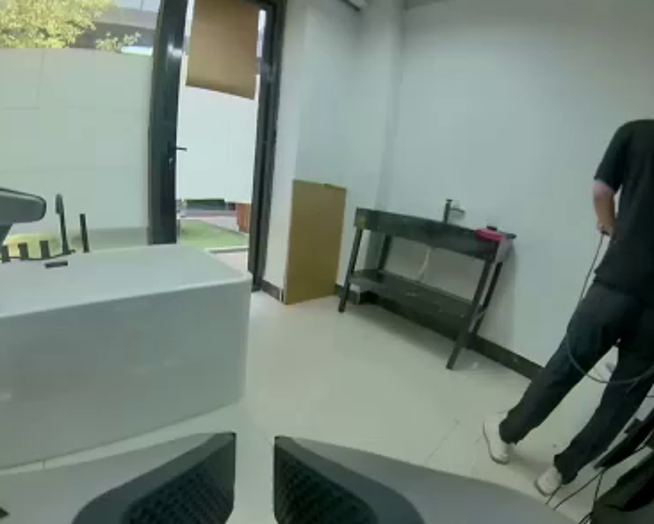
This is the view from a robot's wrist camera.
Relative to the camera, the point at (480, 204) sits at a depth of 187 cm.
The point at (501, 277) sits 179 cm from the camera.
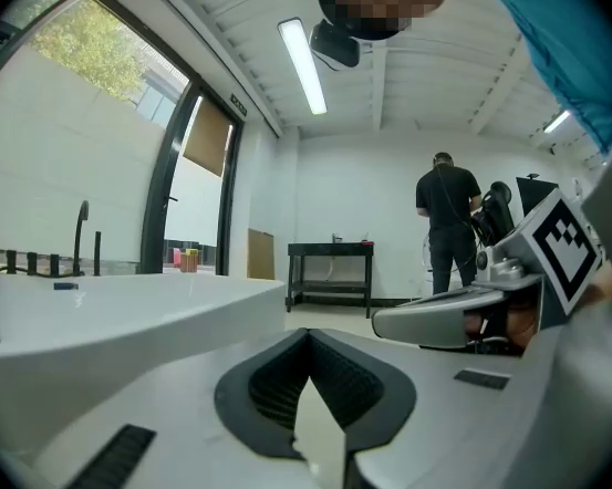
Relative to the camera, the point at (322, 121) sits at a depth of 236 cm.
The point at (362, 155) sits 231 cm from the camera.
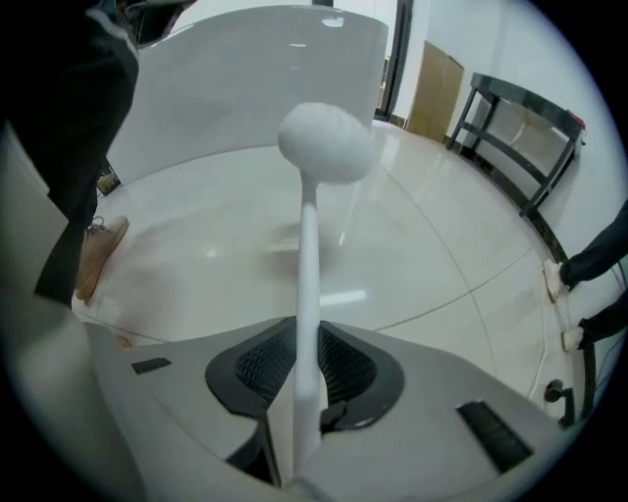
Relative to the camera, the point at (335, 282) sits at a depth of 21 cm.
The point at (438, 153) sits 80 cm from the camera.
